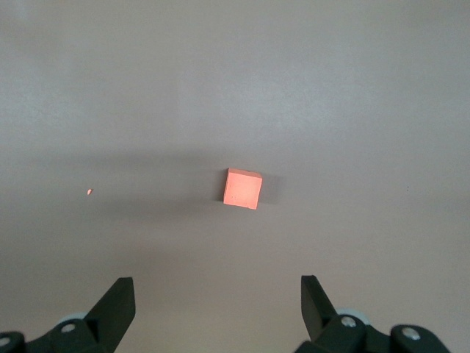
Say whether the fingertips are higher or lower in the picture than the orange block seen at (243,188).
The fingertips are lower in the picture.
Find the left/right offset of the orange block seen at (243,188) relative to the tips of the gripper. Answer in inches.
Should be 1.0 in right.
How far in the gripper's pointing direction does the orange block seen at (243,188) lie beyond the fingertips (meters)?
Estimated 0.365 m.
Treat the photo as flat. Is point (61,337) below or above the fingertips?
Point (61,337) appears below the fingertips in the photo.
